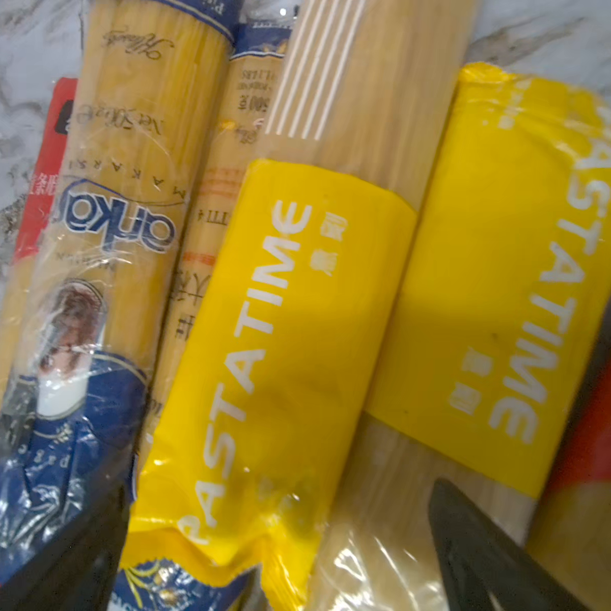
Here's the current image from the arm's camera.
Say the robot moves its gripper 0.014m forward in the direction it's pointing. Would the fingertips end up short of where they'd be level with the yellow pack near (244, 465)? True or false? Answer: True
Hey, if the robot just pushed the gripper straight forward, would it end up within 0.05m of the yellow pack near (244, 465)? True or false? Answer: True
